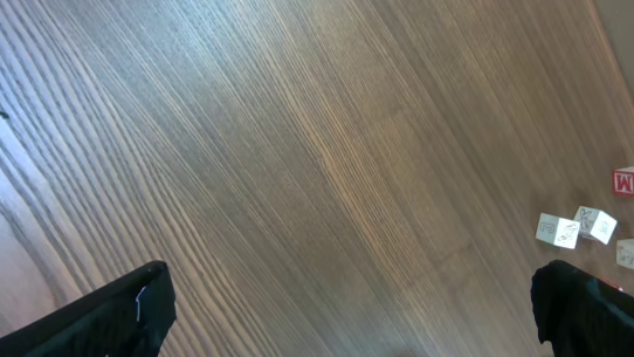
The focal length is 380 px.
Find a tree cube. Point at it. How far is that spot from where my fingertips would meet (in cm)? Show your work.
Where the fingertips would meet: at (357, 281), depth ≈ 9.5 cm
Tree cube: at (597, 222), depth ≈ 42.3 cm
Ahead = object depth - fingertip depth = 42.3 - 9.5 = 32.8 cm
Right of the fingertips ≈ 26.6 cm
Down from the fingertips ≈ 5.1 cm
Straight-line distance = sqrt(ahead^2 + right^2 + down^2) = sqrt(32.8^2 + 26.6^2 + 5.1^2) = 42.5 cm
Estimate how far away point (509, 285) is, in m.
0.426
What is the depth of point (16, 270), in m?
0.292
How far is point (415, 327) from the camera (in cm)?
39.2
